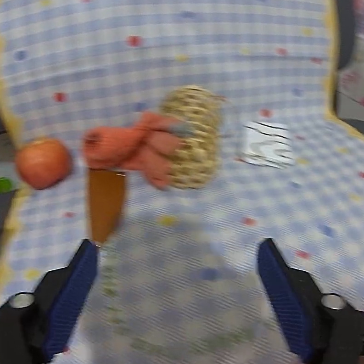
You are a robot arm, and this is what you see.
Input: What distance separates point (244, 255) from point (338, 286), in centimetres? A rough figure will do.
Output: ~10 cm.
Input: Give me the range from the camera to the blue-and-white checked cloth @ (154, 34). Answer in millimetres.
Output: ~350 mm.
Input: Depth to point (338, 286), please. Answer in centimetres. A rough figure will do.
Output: ~22 cm.
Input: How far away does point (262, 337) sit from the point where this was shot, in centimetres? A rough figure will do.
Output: ~19 cm.
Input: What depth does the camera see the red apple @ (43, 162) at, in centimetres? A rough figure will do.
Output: ~35 cm.
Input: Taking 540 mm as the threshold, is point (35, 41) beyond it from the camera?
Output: No.
